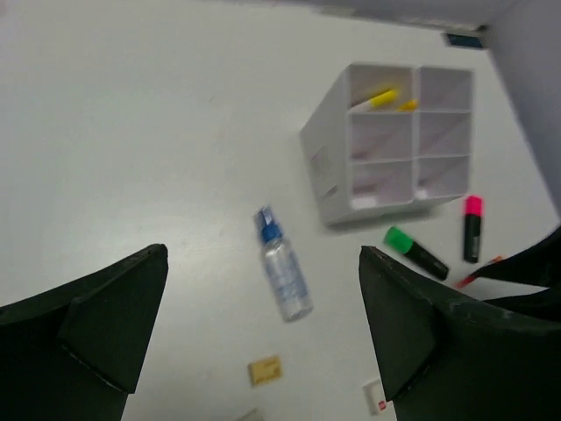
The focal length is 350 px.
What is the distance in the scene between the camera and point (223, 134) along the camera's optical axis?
44.4cm

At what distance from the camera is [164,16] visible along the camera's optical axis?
1.534ft

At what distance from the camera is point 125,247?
0.37 metres

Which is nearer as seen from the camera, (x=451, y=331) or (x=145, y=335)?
(x=451, y=331)

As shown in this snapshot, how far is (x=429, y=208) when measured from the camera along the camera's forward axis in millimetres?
520

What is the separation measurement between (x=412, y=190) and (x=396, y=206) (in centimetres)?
2.7

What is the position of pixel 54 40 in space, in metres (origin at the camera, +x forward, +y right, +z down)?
(0.407, -0.262, -0.207)

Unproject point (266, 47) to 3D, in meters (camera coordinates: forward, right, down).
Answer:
(0.510, -0.010, -0.247)

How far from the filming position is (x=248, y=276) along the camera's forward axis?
0.40 meters

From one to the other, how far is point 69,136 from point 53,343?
37.3 centimetres

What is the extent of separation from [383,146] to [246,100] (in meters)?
0.19

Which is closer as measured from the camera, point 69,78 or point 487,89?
point 69,78

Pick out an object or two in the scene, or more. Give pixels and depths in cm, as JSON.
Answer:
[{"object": "blue-capped bottle", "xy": [282, 272], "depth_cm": 39.2}]

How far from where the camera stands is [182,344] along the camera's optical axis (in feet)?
1.17

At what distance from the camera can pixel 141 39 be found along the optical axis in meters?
0.45

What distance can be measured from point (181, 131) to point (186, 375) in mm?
280

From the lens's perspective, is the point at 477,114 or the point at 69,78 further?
the point at 477,114

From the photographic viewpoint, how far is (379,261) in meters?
0.12
